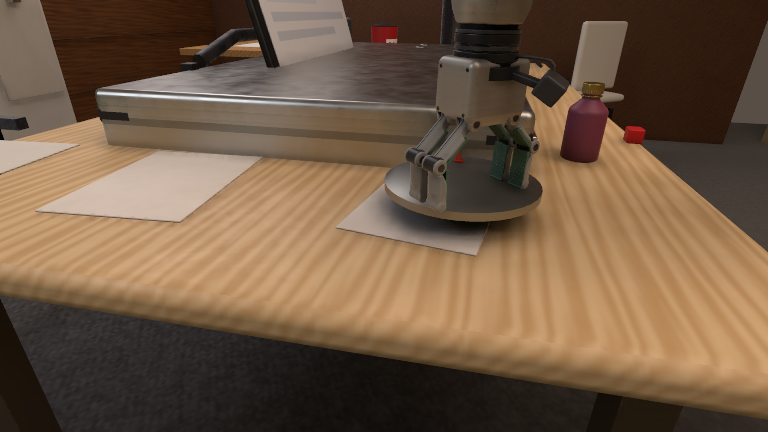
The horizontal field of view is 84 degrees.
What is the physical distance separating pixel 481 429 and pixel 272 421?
0.57 metres

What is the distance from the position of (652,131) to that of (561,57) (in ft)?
3.50

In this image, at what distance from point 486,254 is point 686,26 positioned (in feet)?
13.44

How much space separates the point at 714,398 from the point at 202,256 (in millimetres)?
471

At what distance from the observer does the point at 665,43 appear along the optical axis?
3519 mm

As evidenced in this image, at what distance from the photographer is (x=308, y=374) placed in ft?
4.37

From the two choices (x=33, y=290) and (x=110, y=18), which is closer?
(x=33, y=290)

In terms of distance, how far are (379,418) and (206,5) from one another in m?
4.22

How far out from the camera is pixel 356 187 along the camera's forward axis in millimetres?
633

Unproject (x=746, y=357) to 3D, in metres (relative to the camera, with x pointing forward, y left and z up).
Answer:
(0.327, -0.278, -0.109)

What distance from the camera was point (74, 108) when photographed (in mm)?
2835

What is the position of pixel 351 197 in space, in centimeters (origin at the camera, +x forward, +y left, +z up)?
(59.9, 4.6, 2.6)

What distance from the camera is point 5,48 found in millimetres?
2338

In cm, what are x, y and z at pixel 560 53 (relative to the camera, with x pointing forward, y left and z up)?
(370.8, -153.7, 141.5)

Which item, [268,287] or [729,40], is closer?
[268,287]

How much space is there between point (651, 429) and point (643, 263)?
0.621 feet

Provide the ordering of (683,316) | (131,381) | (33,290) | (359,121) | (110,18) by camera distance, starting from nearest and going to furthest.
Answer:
(683,316) → (33,290) → (359,121) → (131,381) → (110,18)

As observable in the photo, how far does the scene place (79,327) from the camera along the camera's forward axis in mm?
1517

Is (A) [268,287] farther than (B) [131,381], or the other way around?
(B) [131,381]

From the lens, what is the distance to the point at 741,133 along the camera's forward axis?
410.4cm

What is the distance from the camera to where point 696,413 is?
1217 mm

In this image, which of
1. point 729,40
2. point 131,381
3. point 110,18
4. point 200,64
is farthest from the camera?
point 729,40

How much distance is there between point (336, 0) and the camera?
5.223ft
